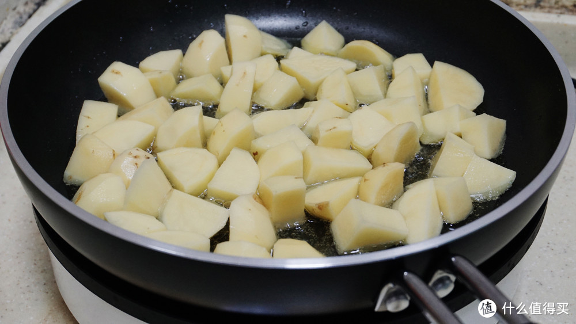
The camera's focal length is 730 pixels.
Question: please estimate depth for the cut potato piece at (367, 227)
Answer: about 33.1 cm

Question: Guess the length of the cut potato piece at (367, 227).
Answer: about 3.5 cm

